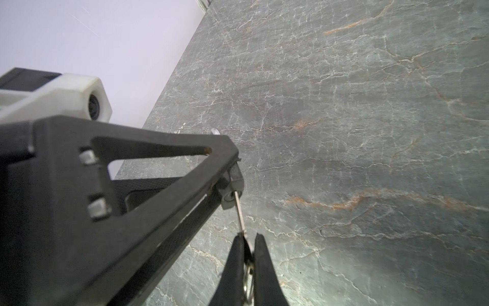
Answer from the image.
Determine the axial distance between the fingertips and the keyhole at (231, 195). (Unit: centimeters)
1.8
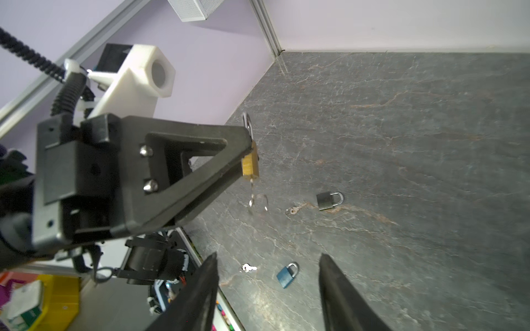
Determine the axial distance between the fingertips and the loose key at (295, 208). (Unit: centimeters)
25.8
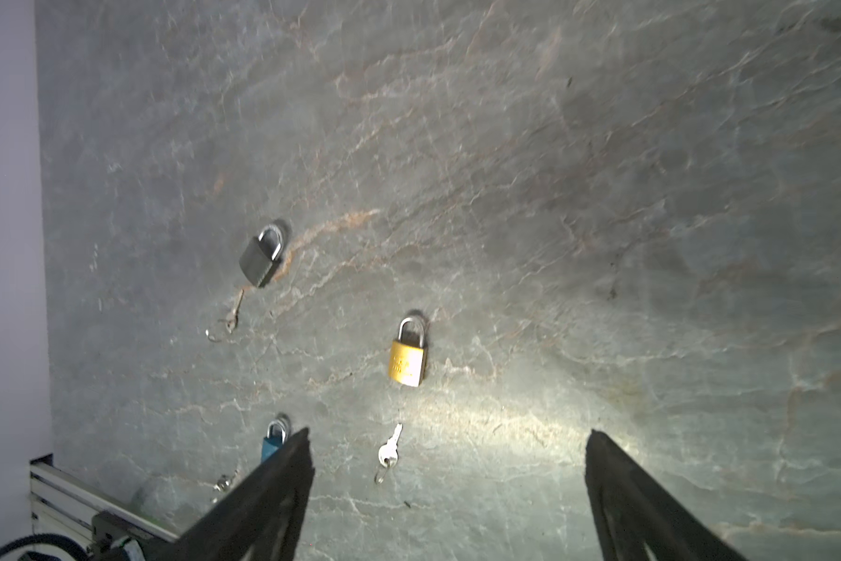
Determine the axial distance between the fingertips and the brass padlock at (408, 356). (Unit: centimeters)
10.3
